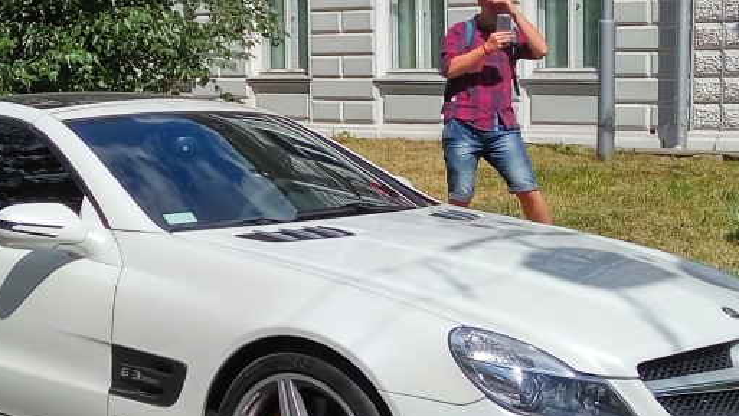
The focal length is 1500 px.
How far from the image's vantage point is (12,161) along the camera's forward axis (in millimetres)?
5581

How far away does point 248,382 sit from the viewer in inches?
181

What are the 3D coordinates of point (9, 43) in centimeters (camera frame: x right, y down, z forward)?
(-267, -122, 1103)

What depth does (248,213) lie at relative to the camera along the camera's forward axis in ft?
17.5

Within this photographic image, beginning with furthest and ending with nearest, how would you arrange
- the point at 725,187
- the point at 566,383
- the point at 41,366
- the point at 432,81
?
1. the point at 432,81
2. the point at 725,187
3. the point at 41,366
4. the point at 566,383

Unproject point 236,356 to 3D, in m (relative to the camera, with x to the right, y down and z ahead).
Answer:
(-0.41, 0.46, 4.64)

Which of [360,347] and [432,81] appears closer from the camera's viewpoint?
[360,347]

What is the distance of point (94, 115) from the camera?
563 centimetres

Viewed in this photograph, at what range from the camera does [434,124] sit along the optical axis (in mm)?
20412

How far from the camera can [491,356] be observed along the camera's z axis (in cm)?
424

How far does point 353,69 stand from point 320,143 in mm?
15250

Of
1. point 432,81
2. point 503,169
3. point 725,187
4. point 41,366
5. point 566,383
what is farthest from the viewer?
point 432,81

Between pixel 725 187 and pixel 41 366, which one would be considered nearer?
pixel 41 366

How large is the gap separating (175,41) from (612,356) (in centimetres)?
756

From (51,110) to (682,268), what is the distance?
7.95ft

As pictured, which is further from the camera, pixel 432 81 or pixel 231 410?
pixel 432 81

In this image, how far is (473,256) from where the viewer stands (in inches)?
194

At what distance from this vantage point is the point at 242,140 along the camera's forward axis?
5.83 meters

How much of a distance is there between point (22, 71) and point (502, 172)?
396cm

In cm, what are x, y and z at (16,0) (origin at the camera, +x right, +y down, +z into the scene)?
(-262, -154, 1106)

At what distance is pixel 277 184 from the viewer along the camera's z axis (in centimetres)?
560

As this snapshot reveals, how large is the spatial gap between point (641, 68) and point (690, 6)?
1041mm

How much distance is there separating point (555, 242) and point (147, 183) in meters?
1.47
